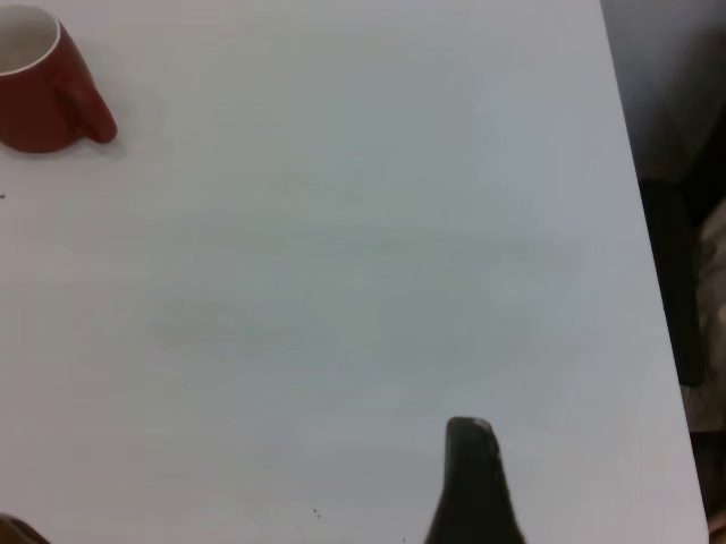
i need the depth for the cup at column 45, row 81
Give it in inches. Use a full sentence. The camera's distance to the cup at column 45, row 81 comes out to 20 inches.
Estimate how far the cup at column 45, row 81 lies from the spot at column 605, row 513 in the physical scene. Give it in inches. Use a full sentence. The direct distance between the spot at column 605, row 513 and the cup at column 45, row 81 works out to 19 inches.
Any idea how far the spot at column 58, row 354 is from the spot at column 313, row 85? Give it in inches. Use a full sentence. The spot at column 313, row 85 lies at a distance from the spot at column 58, row 354 of about 12 inches.
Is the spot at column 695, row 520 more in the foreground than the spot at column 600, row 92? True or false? true
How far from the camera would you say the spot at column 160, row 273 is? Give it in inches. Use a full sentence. Relative to the camera, the spot at column 160, row 273 sits at a depth of 21 inches.
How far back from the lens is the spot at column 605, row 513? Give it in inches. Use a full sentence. The scene depth at the spot at column 605, row 513 is 18 inches.
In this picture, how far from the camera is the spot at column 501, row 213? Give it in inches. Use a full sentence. Looking through the camera, the spot at column 501, row 213 is about 22 inches away.
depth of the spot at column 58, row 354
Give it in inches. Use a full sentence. The camera's distance to the spot at column 58, row 354 comes out to 19 inches.
